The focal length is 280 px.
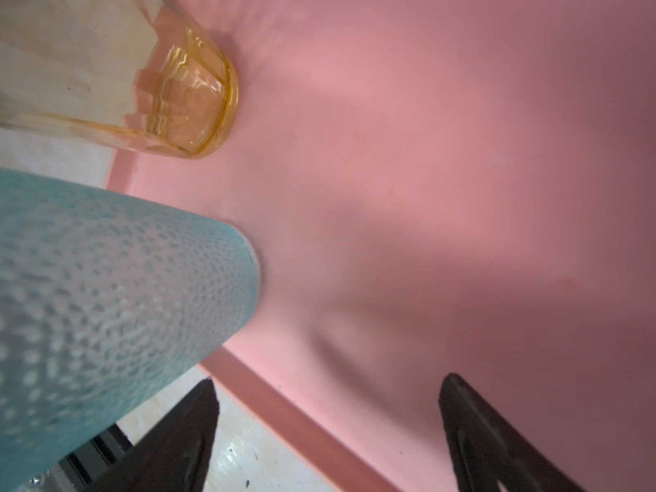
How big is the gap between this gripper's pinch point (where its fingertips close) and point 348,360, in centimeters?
2.7

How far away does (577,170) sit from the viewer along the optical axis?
0.089 metres

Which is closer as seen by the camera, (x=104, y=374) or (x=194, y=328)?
(x=104, y=374)

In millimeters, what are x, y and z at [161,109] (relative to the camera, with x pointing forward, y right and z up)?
(106, -65, 50)

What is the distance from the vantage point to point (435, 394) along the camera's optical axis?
0.357 ft

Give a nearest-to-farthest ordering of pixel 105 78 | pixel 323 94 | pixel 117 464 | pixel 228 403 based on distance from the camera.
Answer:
1. pixel 117 464
2. pixel 105 78
3. pixel 323 94
4. pixel 228 403

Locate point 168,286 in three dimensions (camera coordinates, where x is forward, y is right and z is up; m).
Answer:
(0.086, -0.049, -0.012)

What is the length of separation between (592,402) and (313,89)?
0.150 metres

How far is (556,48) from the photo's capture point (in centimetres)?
9.0

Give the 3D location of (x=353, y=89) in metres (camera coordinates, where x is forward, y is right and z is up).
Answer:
(0.116, 0.011, 0.064)

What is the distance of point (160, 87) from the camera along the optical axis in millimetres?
103

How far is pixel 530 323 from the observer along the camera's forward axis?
9.6cm

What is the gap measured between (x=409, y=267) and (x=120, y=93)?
0.119 m

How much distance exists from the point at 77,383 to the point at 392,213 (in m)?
0.105

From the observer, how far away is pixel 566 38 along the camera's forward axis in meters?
0.089

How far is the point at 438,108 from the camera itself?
104 millimetres

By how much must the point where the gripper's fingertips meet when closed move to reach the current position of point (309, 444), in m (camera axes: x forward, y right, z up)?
(0.027, -0.007, -0.034)

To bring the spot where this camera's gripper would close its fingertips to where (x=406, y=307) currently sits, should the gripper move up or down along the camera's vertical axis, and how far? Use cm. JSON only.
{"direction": "up", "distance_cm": 2.3}

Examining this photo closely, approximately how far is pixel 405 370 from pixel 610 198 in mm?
89

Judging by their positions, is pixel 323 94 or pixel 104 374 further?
pixel 323 94

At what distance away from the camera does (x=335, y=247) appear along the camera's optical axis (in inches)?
4.82

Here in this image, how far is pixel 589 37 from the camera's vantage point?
0.087 m

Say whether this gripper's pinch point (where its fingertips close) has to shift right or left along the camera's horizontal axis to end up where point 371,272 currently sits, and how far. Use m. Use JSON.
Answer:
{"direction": "right", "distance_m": 0.019}

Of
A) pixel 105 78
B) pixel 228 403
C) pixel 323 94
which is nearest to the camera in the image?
pixel 105 78

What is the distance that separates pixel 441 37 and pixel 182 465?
0.159 meters

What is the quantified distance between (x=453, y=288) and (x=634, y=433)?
0.210 ft

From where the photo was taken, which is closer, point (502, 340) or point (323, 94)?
point (502, 340)
